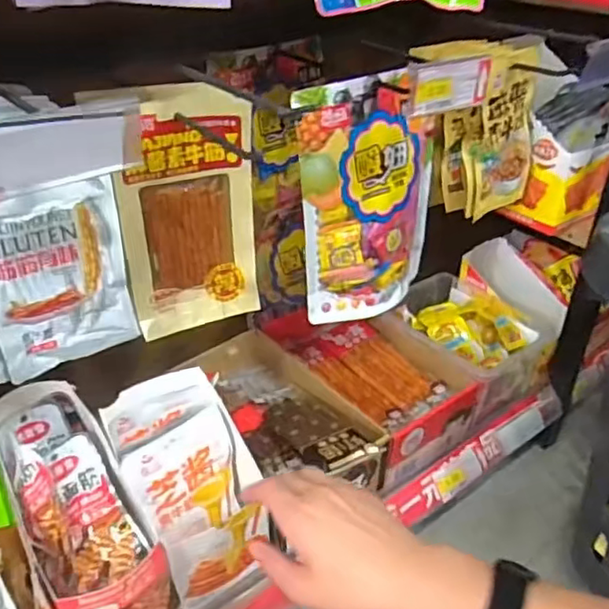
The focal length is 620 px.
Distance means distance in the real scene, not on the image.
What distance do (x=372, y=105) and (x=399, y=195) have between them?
0.102 m

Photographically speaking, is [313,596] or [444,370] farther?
[444,370]

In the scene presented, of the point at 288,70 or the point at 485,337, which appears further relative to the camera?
the point at 485,337

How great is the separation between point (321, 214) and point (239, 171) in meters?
0.103

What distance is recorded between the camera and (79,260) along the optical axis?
0.467 metres

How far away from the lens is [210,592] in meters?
0.601

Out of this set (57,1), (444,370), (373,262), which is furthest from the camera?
(444,370)

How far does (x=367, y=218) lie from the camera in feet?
2.111

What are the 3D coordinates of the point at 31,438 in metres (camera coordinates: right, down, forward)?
(-0.272, 0.134, 0.616)

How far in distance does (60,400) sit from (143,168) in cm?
26.5

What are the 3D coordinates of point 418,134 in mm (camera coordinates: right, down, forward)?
(121, -180, 651)

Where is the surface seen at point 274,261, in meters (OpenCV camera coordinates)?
(-0.040, -0.057, 0.820)

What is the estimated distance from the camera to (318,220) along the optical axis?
624 millimetres

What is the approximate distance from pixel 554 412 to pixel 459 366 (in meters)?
0.210

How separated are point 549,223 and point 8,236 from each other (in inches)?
25.09

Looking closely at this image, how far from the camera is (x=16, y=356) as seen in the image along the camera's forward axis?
47.4 centimetres

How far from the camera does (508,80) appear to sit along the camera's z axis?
66.5 centimetres

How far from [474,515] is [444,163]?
494mm

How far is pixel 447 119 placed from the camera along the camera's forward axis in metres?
0.701

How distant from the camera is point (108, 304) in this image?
0.501 metres

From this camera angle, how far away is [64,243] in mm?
454

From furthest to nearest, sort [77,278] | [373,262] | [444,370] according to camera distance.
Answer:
[444,370] > [373,262] > [77,278]

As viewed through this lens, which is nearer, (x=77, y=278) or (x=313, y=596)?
(x=313, y=596)
